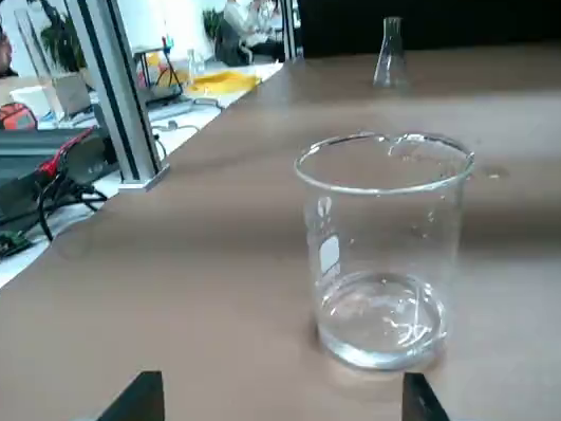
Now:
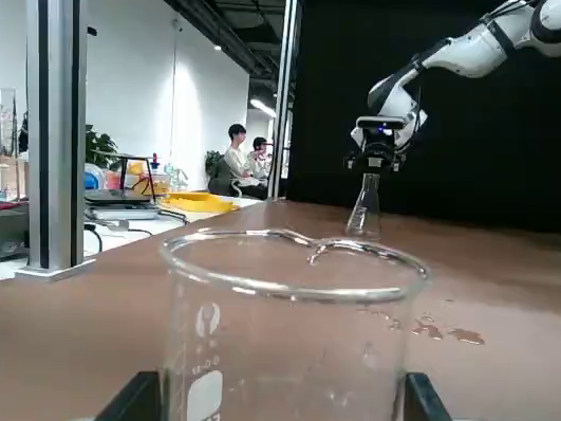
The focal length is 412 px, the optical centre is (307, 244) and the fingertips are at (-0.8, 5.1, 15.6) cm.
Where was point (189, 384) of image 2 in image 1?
[319, 247]
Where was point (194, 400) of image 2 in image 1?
[323, 256]
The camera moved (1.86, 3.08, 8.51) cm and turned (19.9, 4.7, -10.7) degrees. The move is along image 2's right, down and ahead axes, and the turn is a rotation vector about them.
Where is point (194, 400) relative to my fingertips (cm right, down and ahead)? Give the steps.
Match in image 1: (323, 256)
Lens distortion: small
Corrected for the turn = (323, 256) rotated by (-19.9, -4.7, 10.7) degrees = (272, 406)
Disparity in x = 272 - 194 = 78 px
Pixels from centre = 272 - 307 = -35 px
Depth = (focal length * move right - pixels from centre * move ahead) / disparity = (412 * 1.86 - (-35) * 8.51) / 78 = (766.32 - (-297.85)) / 78 = 1064.17 / 78 = 13.6 cm
Right of the camera = (x - centre x) * depth / focal length = (194 - 307) * 13.6 / 412 = -3.7 cm
Down from the camera = (y - centre y) * depth / focal length = (400 - 244) * 13.6 / 412 = 5.1 cm
From the fingertips = (right, down, depth) - fingertips = (-3.7, 5.1, 13.6) - (-0.8, 5.1, 15.6) = (-2.9, 0.0, -2.0) cm
Between the fingers? maybe
